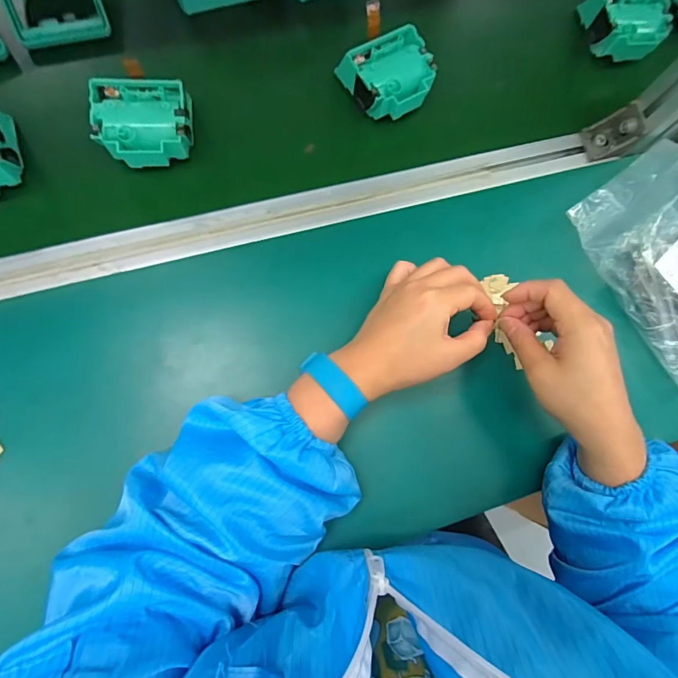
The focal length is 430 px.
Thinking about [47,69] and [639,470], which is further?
[47,69]

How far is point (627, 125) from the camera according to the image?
43.0 centimetres

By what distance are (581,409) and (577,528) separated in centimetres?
10.5

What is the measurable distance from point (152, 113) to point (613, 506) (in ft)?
1.602

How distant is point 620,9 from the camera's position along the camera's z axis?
0.454 m

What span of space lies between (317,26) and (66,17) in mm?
237

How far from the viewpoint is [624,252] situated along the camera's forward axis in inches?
16.08

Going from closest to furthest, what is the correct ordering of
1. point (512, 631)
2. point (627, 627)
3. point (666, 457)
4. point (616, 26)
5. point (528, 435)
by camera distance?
point (512, 631) → point (627, 627) → point (666, 457) → point (528, 435) → point (616, 26)

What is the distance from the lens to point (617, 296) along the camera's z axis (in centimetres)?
41.4

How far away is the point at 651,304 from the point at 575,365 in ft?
0.605

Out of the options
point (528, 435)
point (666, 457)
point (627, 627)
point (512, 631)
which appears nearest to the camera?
point (512, 631)

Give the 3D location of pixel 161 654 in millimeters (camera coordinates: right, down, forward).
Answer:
(-105, 191, 247)

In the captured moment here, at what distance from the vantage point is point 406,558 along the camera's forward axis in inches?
10.80

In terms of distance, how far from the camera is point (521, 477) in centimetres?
39.2

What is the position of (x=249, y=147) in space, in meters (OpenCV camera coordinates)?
(-0.082, -0.178, 0.430)

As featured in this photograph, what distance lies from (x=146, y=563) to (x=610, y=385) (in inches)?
13.05

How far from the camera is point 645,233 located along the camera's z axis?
401 millimetres

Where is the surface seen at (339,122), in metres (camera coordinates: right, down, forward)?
(0.003, -0.208, 0.440)

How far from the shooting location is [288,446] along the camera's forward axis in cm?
29.7

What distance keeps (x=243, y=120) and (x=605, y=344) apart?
0.374 m

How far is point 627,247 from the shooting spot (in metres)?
0.408

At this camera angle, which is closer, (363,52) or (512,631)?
(512,631)

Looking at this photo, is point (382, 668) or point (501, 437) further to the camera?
point (501, 437)
